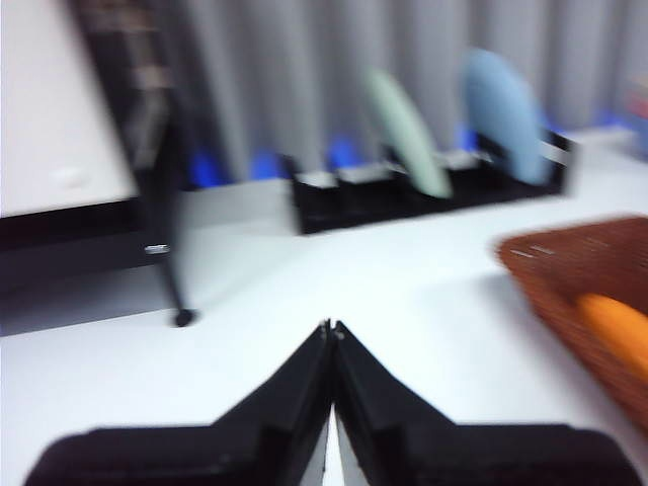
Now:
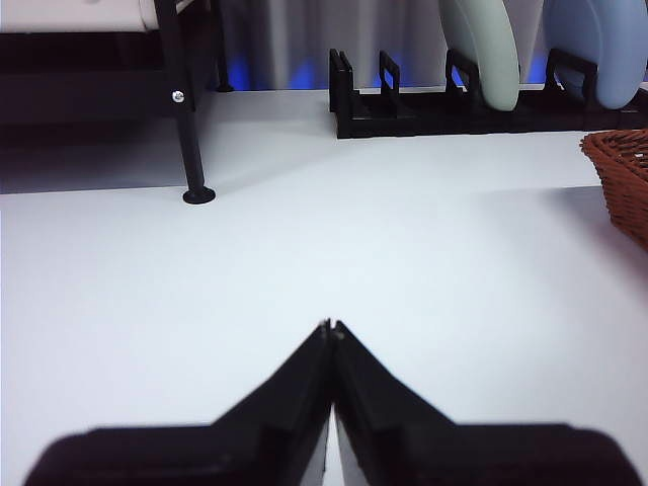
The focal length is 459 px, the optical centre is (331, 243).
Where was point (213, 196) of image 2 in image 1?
[199, 316]
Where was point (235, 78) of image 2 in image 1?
[202, 173]
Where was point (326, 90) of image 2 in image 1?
[285, 181]
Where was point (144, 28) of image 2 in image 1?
[123, 199]
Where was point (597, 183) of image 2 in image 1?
hidden
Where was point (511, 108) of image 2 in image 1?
[442, 195]
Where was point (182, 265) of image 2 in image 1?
[178, 395]
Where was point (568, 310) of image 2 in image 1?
[490, 400]
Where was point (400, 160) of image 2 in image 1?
[354, 254]
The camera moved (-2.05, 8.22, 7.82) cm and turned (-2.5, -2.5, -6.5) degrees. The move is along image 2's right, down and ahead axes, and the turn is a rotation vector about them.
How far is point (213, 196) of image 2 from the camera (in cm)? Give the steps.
Same point in image 1: (199, 316)
Lens distortion: small
With the camera's turn undone = (199, 316) rotated by (2.5, 2.5, 6.5) degrees = (215, 281)
Parallax in y = 281 - 196 = 85 px
Pixels from centre = 281 - 243 = 38 px
Depth = (focal length * move down - pixels from centre * move ahead) / parallax = (459 * 8.22 - 38 * 7.82) / 85 = (3772.98 - 297.16) / 85 = 3475.82 / 85 = 40.9 cm
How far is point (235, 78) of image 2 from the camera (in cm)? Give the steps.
Same point in image 1: (202, 173)
Lens distortion: small
With the camera's turn undone = (202, 173) rotated by (2.5, 2.5, 6.5) degrees = (232, 140)
Parallax in y = 140 - 78 = 62 px
Pixels from centre = 140 - 243 = -103 px
Depth = (focal length * move down - pixels from centre * move ahead) / parallax = (459 * 8.22 - (-103) * 7.82) / 62 = (3772.98 - (-805.46)) / 62 = 4578.44 / 62 = 73.8 cm
